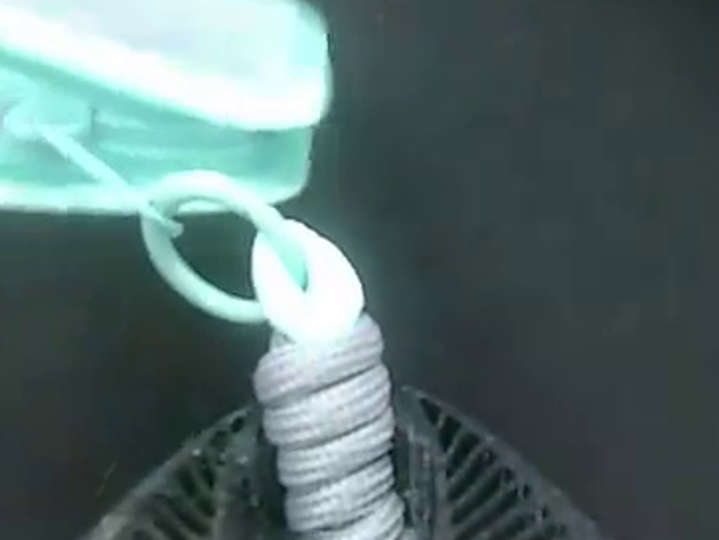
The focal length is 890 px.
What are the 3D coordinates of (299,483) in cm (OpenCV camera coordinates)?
(-0.8, 2.9, 12.3)

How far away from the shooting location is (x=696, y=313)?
0.334m

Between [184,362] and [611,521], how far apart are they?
0.504 feet

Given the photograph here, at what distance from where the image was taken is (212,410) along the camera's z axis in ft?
0.938

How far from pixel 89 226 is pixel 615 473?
0.197 metres

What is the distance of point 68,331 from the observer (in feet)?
0.940

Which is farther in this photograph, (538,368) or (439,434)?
(538,368)

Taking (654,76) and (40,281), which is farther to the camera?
(654,76)

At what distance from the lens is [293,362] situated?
12.5 centimetres

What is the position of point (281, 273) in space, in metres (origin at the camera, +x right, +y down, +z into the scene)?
(-0.011, 0.001, 0.133)

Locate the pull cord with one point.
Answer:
(338,519)

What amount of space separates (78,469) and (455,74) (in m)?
0.195

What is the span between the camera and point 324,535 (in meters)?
0.124

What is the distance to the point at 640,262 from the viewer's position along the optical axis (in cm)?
33.6

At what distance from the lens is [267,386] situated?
0.411 ft

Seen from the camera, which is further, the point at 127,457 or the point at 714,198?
the point at 714,198

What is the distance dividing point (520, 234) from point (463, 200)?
0.081ft

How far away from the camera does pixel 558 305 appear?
323mm
